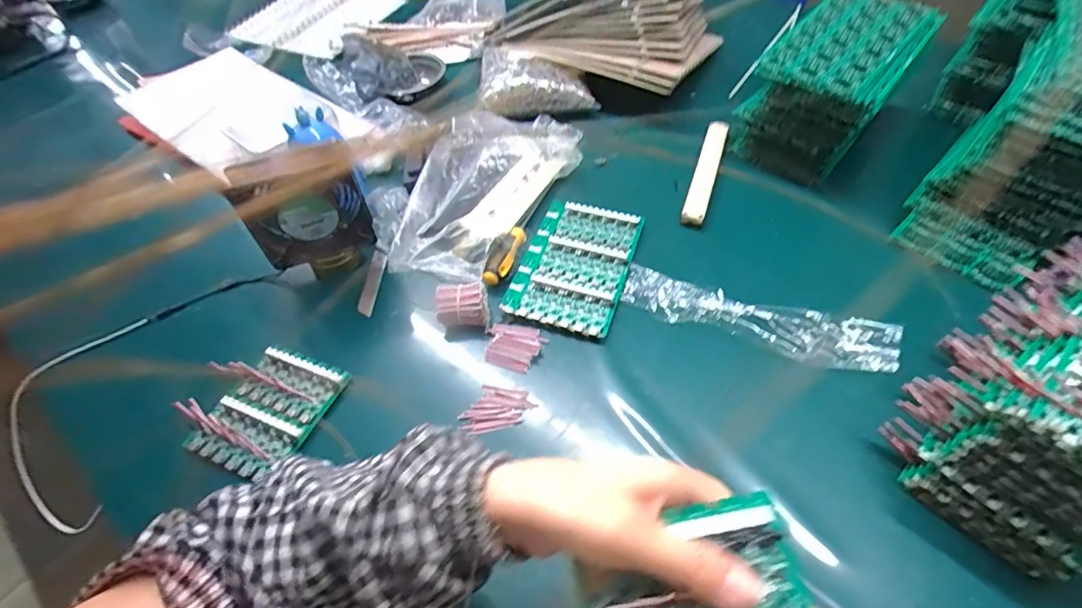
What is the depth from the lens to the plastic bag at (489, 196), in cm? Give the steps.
Edges: (540, 118), (408, 272)
True size across the line of sight: about 26.0 cm
Apparent size = sqrt((540 - 408)^2 + (272 - 118)^2) = 203 px
Focal length: about 510 px
Depth = focal length * true size / apparent size = 510 * 26.0 / 203 = 65.3 cm
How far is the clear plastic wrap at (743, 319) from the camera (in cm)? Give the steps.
Edges: (623, 292), (899, 356)
True size across the line of sight: about 30.0 cm
Apparent size = sqrt((899 - 623)^2 + (356 - 292)^2) = 283 px
Depth = focal length * true size / apparent size = 510 * 30.0 / 283 = 54.1 cm
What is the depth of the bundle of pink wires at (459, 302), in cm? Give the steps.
Edges: (435, 305), (488, 305)
True size across the line of sight: about 5.8 cm
Apparent size = 488 - 435 = 53 px
Depth = focal length * true size / apparent size = 510 * 5.8 / 53 = 55.8 cm
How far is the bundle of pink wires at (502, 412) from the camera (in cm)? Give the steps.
Edges: (458, 419), (537, 405)
True size across the line of sight: about 8.0 cm
Apparent size = sqrt((537 - 458)^2 + (419 - 405)^2) = 80 px
Depth = focal length * true size / apparent size = 510 * 8.0 / 80 = 51.0 cm
